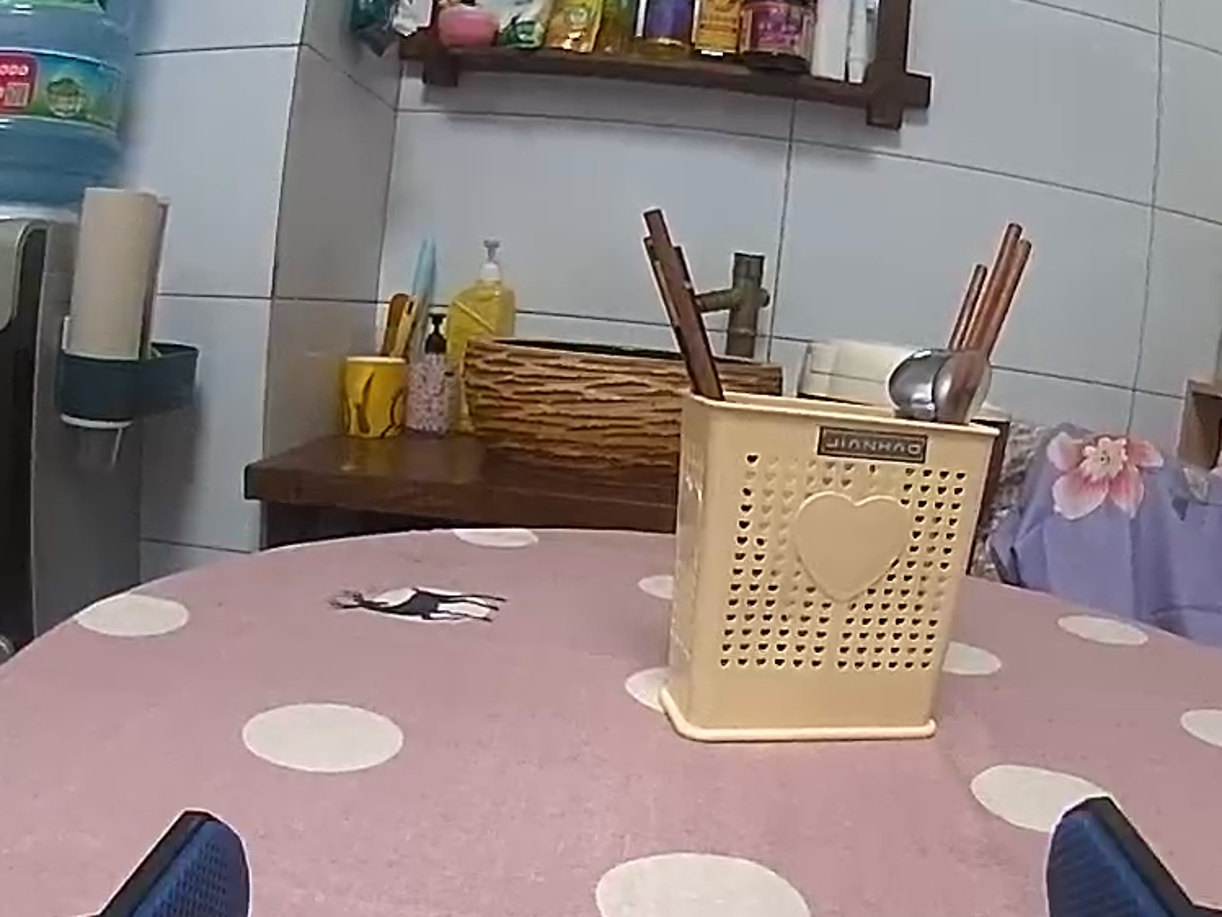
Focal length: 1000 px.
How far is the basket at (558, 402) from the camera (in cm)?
108.4
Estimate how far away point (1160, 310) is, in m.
1.43
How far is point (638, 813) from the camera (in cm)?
38.0
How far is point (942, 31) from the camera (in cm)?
135.0
